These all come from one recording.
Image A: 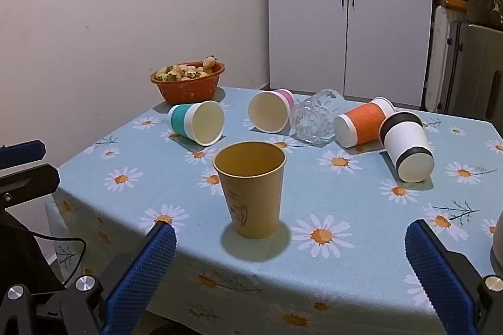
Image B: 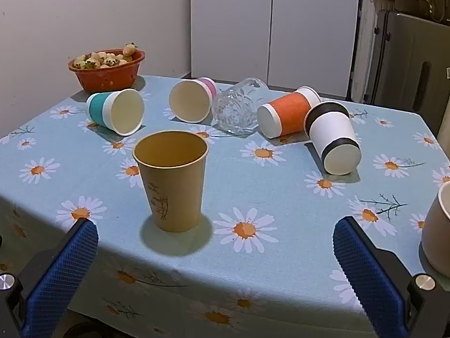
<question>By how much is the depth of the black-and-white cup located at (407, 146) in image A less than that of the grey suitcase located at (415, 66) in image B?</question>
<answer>64.1 cm.</answer>
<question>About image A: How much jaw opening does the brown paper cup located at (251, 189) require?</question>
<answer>5.7 cm.</answer>
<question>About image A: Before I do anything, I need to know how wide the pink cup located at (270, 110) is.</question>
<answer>8.1 cm.</answer>
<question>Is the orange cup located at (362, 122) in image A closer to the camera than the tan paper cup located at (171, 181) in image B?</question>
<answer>No.</answer>
